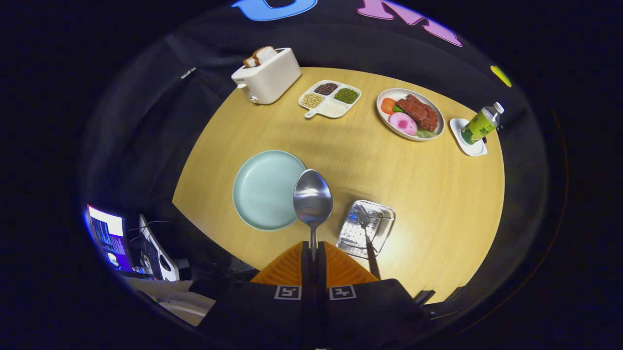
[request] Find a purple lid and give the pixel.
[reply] no purple lid in view
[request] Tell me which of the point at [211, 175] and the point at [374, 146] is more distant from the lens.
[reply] the point at [211, 175]
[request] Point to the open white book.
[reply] open white book not visible
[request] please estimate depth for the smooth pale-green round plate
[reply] around 37.0 cm
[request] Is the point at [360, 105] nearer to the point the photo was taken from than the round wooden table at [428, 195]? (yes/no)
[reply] no
